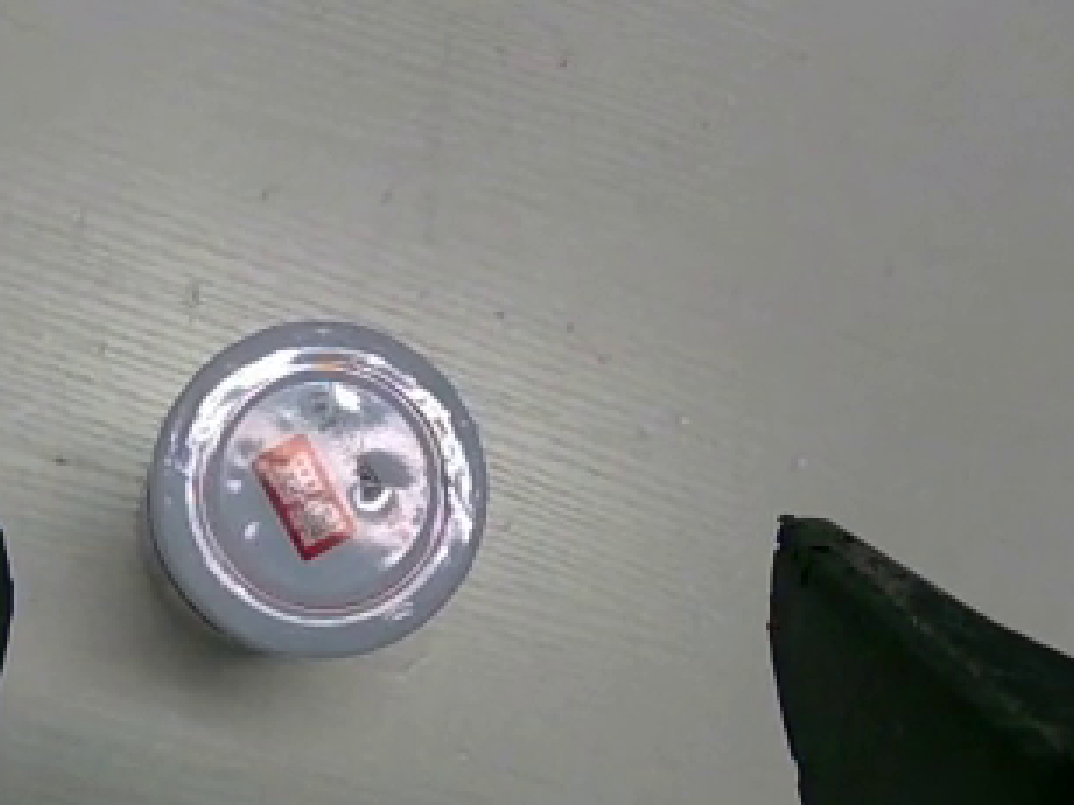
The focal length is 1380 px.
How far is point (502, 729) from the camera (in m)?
0.343
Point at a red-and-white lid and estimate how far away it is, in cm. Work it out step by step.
Pixel: (320, 491)
Endpoints: (148, 488), (484, 488)
Span in the image = 484 - 148 = 336 px
Physical span ≈ 6.0 cm
Depth = focal length * physical span / span in the image = 1380 * 6.0 / 336 = 24.6 cm
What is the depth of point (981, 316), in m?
0.393
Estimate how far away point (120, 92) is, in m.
0.347
